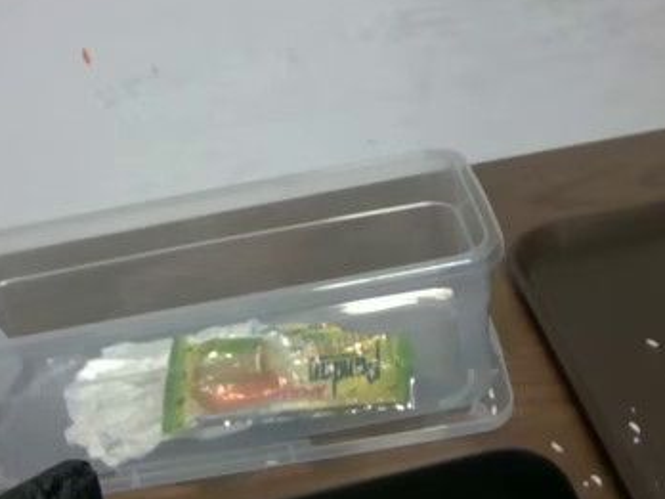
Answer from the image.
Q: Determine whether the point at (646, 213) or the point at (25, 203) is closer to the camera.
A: The point at (646, 213).
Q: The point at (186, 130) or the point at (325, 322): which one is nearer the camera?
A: The point at (325, 322).
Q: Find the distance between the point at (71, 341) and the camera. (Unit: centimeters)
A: 28.8 cm.
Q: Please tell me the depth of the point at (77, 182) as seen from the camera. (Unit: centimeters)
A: 62.3 cm.
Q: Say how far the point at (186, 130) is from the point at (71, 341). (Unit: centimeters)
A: 34.8 cm.
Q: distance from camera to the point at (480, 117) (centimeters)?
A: 59.8 cm.
